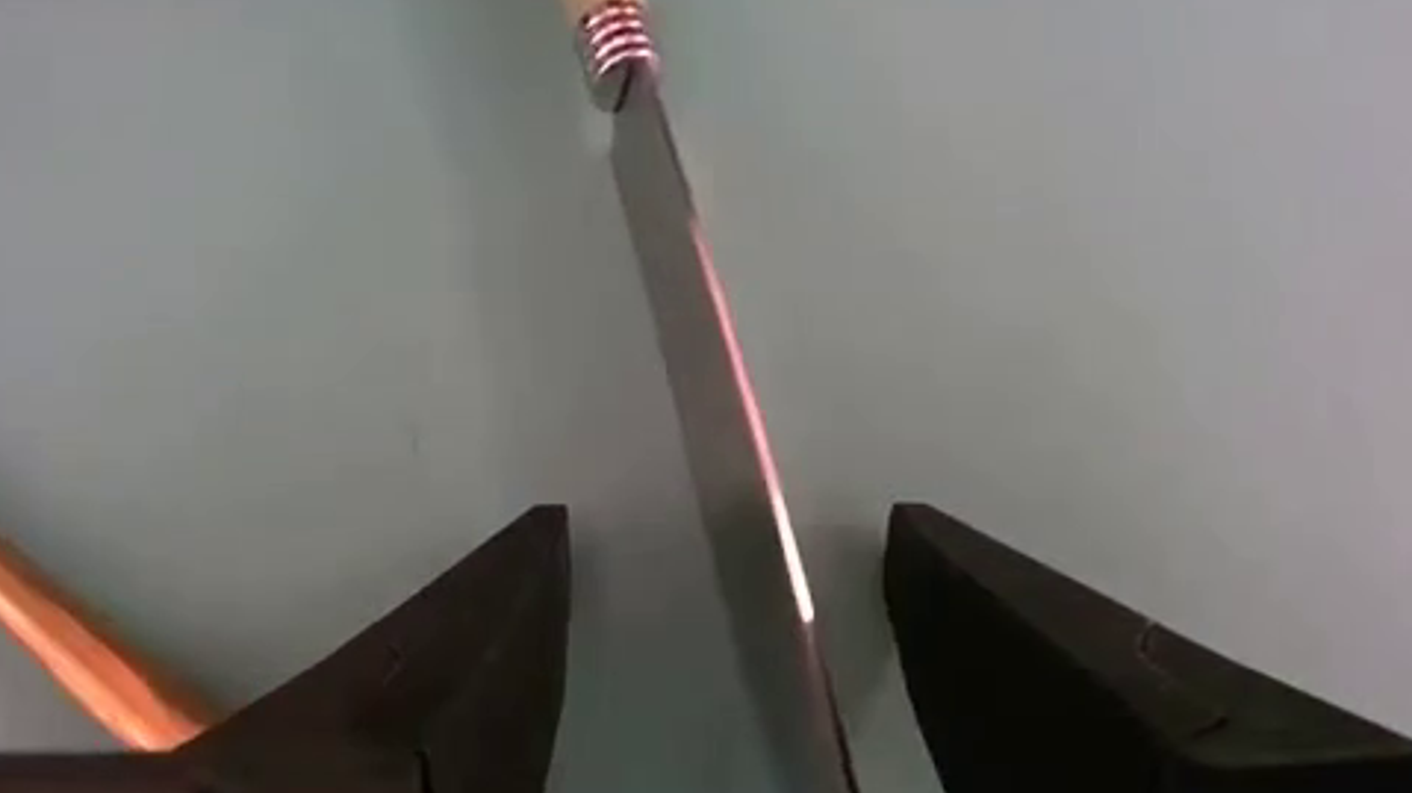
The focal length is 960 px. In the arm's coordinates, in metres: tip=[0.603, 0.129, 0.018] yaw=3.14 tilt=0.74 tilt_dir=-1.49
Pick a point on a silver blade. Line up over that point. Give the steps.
Silver blade: at (726, 428)
Spot straight below the gripper: (752, 553)
Gap right in the picture: about -0.002 m
Gap up in the picture: about 0.013 m
Picture right, in the arm's axes = (cos(yaw), sin(yaw)) = (cos(3.14), sin(3.14)) = (-1.000, 0.002)
Picture up, in the arm's axes = (-sin(yaw), cos(yaw)) = (-0.002, -1.000)
Move = gap right * picture right + gap up * picture up = -0.002 * (-1.000, 0.002) + 0.013 * (-0.002, -1.000) = (0.002, -0.013) m
Goal = tip + move = (0.603, 0.129) + (0.002, -0.013) = (0.605, 0.116) m
Distance to move = sqrt(0.002^2 + (-0.013)^2) = 0.013 m
Lined up to begin with (within 0.02 m)? 0.013 < 0.02, so yes
